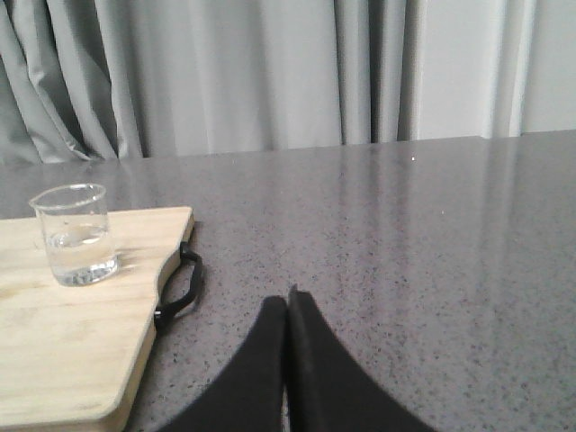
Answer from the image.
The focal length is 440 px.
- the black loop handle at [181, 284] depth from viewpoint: 34 cm
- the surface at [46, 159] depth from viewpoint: 76 cm
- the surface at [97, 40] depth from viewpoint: 70 cm
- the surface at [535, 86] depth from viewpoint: 76 cm
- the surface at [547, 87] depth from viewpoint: 76 cm
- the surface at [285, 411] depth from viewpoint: 21 cm
